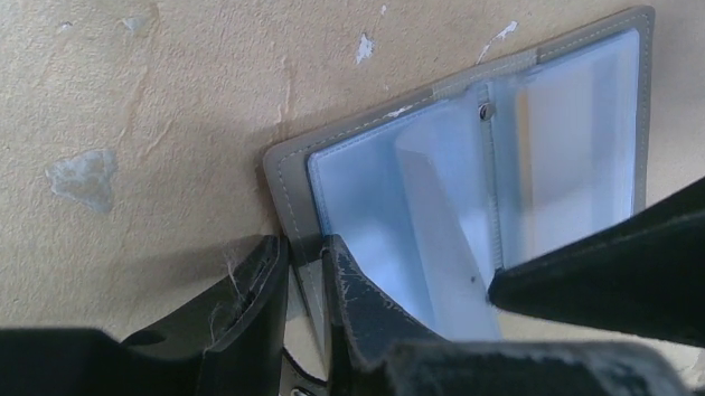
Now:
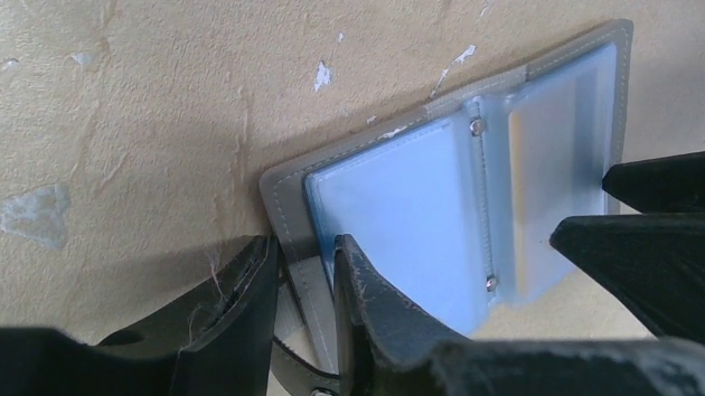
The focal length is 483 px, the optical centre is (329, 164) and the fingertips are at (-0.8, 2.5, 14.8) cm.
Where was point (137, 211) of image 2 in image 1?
[180, 179]
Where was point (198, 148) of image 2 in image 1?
[241, 117]
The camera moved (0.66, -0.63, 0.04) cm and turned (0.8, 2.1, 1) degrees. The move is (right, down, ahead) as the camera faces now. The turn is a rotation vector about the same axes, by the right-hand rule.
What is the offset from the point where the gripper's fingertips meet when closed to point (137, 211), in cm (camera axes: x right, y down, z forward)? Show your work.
Match in image 1: (180, 179)
Lens distortion: small
Corrected for the turn = (180, 179) rotated by (-0.8, -2.1, -1) degrees = (161, 189)
Shift in x = 161 - 137 = 24 px
Pixels from centre = 161 - 329 = -168 px
Depth = (focal length · move right - pixels from centre · move ahead) / shift = (483 · 0.66 - (-168) · 0.04) / 24 = (318.78 - (-6.72)) / 24 = 325.5 / 24 = 13.6 cm
Right of the camera = (x - centre x) · depth / focal length = (137 - 329) · 13.6 / 483 = -5.4 cm
Down from the camera = (y - centre y) · depth / focal length = (211 - 164) · 13.6 / 483 = 1.3 cm
From the fingertips = (right, down, depth) - fingertips = (-5.4, 1.3, 13.6) - (-0.8, 2.5, 14.8) = (-4.6, -1.2, -1.2) cm
Between the fingers? maybe
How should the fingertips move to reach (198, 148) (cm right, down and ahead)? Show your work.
Match in image 1: (241, 117)
Lens distortion: small
Corrected for the turn = (241, 117) rotated by (-0.8, -2.1, -1) degrees = (222, 125)
Shift in x = 222 - 198 = 24 px
Pixels from centre = 222 - 329 = -107 px
Depth = (focal length · move right - pixels from centre · move ahead) / shift = (483 · 0.66 - (-107) · 0.04) / 24 = (318.78 - (-4.28)) / 24 = 323.06 / 24 = 13.5 cm
Right of the camera = (x - centre x) · depth / focal length = (198 - 329) · 13.5 / 483 = -3.7 cm
Down from the camera = (y - centre y) · depth / focal length = (148 - 164) · 13.5 / 483 = -0.4 cm
From the fingertips = (right, down, depth) - fingertips = (-3.7, -0.4, 13.5) - (-0.8, 2.5, 14.8) = (-2.9, -2.9, -1.3) cm
Between the fingers? no
